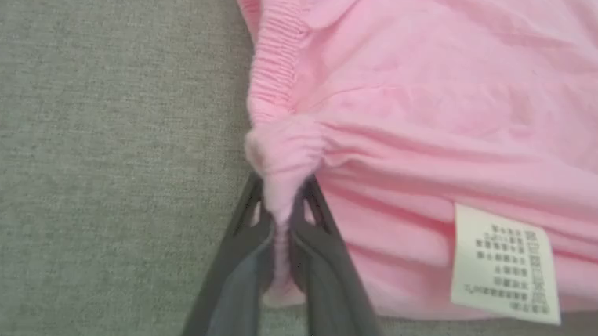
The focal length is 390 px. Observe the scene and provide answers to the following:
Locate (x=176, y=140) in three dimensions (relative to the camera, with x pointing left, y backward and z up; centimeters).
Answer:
(4.9, -15.0, 1.1)

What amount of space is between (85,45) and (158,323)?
0.118 metres

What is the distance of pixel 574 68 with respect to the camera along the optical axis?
0.234 metres

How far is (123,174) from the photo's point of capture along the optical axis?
0.455 feet

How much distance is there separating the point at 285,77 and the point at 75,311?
0.114 meters

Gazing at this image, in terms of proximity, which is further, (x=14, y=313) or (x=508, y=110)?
(x=508, y=110)

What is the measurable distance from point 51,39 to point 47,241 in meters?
0.088

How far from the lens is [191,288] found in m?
0.132

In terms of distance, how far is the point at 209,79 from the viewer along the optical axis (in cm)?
16.5

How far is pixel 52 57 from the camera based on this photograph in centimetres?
14.9

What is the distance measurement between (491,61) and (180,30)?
0.545 ft

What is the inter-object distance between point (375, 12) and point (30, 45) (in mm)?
164

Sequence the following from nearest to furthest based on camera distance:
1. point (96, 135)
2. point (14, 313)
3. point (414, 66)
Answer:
point (14, 313), point (96, 135), point (414, 66)

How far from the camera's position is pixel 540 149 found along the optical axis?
194 millimetres

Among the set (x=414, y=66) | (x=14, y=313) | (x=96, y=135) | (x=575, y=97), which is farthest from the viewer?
(x=575, y=97)

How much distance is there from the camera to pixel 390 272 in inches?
5.48

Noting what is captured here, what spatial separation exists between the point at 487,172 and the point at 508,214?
1.8 cm

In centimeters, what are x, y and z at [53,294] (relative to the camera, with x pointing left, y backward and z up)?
(8.0, -11.9, -4.1)

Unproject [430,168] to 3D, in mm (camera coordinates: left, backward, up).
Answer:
(-46, -141, 0)

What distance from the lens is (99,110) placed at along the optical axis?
0.146 m

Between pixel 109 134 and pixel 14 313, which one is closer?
pixel 14 313

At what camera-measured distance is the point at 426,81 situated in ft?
0.617

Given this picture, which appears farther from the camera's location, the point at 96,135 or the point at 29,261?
the point at 96,135
